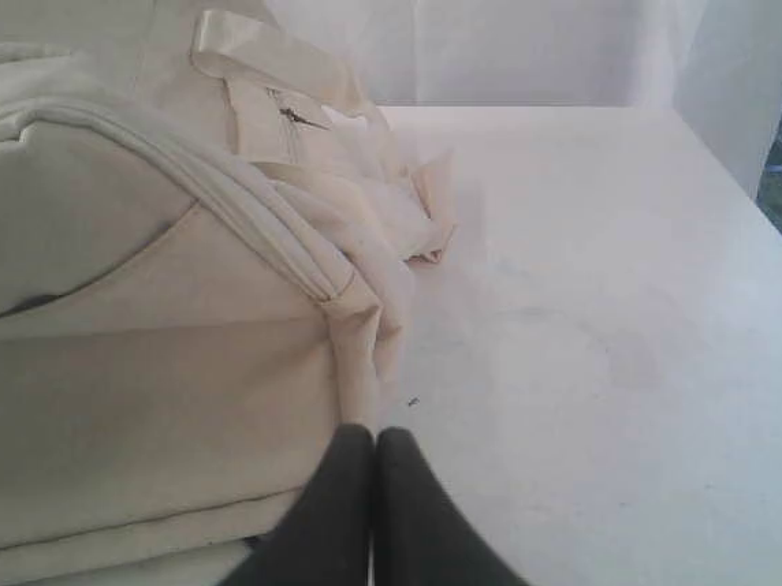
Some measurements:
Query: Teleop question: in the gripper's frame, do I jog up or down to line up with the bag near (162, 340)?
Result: down
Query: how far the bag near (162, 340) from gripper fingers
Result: 6.2 inches
